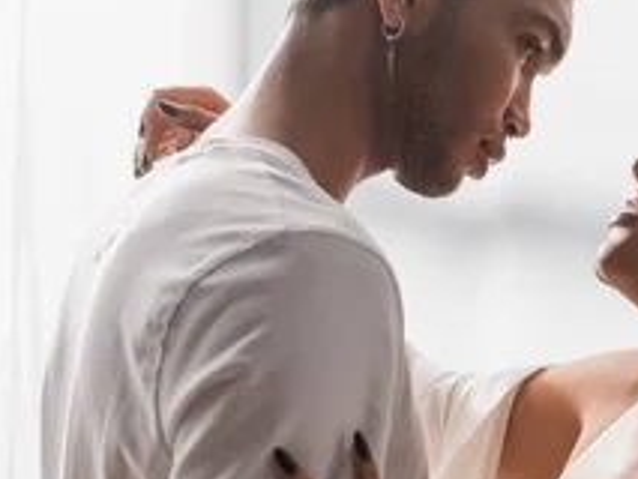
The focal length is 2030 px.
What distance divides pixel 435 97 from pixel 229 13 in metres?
0.98

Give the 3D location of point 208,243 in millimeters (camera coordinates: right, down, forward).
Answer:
(-72, 3, 1337)

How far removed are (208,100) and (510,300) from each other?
0.71 meters

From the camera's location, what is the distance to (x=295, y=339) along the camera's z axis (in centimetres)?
126

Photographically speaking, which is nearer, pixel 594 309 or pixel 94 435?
pixel 94 435

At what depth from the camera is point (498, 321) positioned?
2664mm

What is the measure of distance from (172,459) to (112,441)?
0.07m

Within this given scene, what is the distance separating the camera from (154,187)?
1.49m

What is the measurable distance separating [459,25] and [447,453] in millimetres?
572

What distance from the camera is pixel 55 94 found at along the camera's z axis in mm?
2413

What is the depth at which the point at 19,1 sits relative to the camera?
7.76 feet

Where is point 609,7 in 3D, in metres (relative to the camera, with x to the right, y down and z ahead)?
(0.39, -0.31, 2.70)

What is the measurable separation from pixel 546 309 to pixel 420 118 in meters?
1.17

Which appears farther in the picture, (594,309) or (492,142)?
(594,309)

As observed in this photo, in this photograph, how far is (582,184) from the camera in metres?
2.69

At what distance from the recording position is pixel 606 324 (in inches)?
107

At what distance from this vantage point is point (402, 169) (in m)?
1.61

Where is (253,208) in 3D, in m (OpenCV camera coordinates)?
(-0.04, -0.02, 1.35)

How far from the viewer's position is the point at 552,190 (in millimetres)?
2684

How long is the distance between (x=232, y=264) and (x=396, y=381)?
0.46ft
